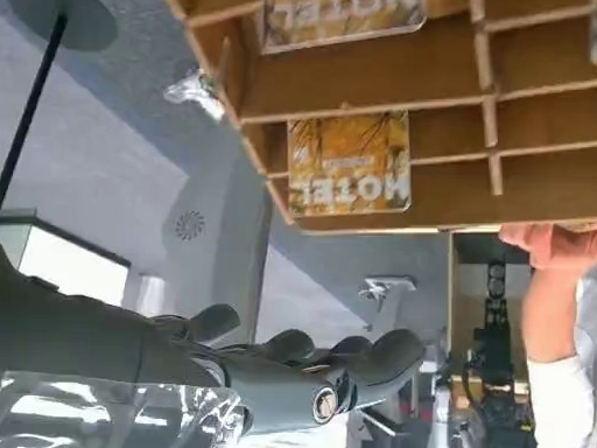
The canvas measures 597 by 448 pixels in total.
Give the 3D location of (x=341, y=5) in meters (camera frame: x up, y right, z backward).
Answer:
(0.071, 0.014, -0.162)

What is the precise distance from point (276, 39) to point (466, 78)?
7.1 cm

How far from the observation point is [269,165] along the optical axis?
0.24m

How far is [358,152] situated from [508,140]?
0.06 meters

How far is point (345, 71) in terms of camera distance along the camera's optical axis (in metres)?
0.20

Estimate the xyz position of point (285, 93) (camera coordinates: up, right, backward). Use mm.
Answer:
(55, -6, -212)

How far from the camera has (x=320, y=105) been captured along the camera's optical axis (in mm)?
204

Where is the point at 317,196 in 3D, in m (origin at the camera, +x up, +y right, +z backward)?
(0.012, 0.009, -0.224)

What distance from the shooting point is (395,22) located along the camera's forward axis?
0.509 feet

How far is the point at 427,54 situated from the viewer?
19.4 cm

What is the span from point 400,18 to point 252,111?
81mm

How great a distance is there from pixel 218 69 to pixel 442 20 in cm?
9.2

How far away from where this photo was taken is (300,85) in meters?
0.21

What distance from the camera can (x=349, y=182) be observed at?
219 millimetres

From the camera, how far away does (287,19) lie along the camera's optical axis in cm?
16.8

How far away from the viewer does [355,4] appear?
0.525ft
